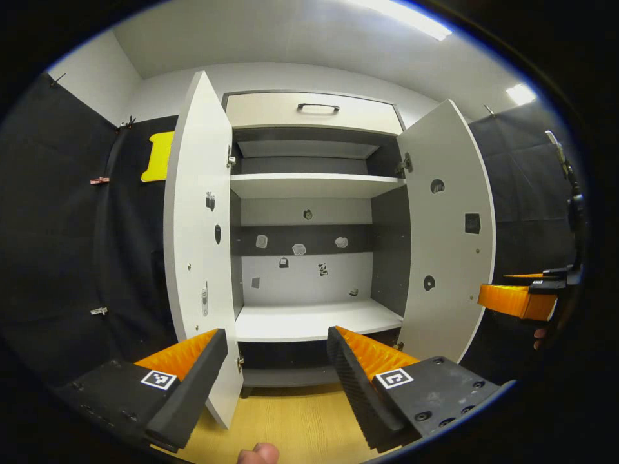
Point (339, 276) lies at roughly 79.4 centimeters from the camera.
Ranking the drawer located at (314, 110) and the shoe cabinet located at (307, 212) by depth, the farther comes out as the shoe cabinet.
Point (344, 323) sits 56.6 centimeters from the camera.
As the crow flies, the shoe cabinet located at (307, 212) to the drawer located at (314, 110) is 42.3 centimeters.
The distance from point (139, 112) to point (273, 267) is 129.4 centimeters.
The image puts point (137, 276) at a depth of 68.7 centimeters.
Looking at point (273, 267) and point (284, 353), what sits nearer the lens is point (284, 353).
